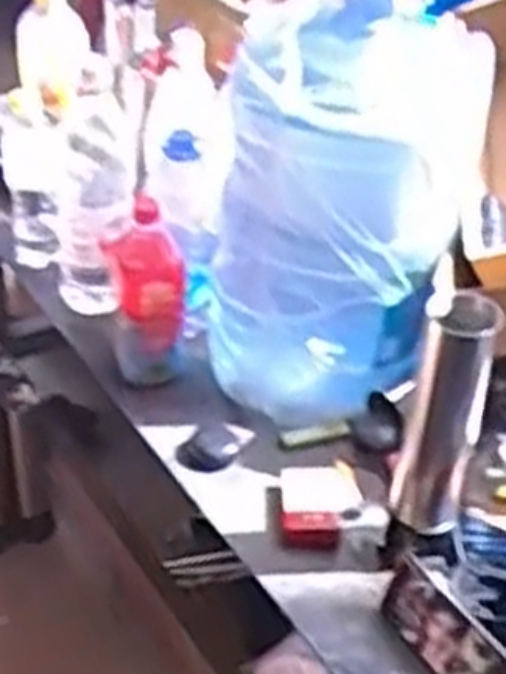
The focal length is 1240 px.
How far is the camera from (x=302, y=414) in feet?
4.61

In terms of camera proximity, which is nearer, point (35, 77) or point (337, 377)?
point (337, 377)

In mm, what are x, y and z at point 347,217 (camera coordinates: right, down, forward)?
(96, -121, 1311)

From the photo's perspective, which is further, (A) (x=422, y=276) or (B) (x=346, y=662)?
(A) (x=422, y=276)

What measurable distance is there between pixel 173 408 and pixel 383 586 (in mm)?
341

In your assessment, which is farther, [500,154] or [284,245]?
[500,154]

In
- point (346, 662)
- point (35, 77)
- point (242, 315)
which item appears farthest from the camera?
point (35, 77)

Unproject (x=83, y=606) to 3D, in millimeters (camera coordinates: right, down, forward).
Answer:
(-273, 433, 1959)

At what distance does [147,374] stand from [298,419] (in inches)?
7.28

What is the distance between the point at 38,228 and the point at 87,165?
15.5 cm

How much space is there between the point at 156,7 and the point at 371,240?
2.134 ft

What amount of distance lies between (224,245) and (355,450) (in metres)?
0.28

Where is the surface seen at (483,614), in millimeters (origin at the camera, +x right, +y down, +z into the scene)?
(214, 257, 1147)

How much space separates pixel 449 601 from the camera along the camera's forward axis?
113.1cm

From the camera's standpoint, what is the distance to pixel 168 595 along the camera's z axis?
6.463ft

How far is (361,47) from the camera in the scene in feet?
4.21

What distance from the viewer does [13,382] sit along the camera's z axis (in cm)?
192.0

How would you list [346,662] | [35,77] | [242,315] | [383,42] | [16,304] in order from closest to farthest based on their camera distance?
[346,662] < [383,42] < [242,315] < [35,77] < [16,304]

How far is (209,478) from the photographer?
133.0cm

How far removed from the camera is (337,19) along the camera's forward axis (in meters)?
1.32

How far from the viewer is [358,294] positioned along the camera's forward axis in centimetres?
133.2

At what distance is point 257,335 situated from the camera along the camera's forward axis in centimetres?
141.8

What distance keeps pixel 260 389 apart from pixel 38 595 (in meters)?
0.76
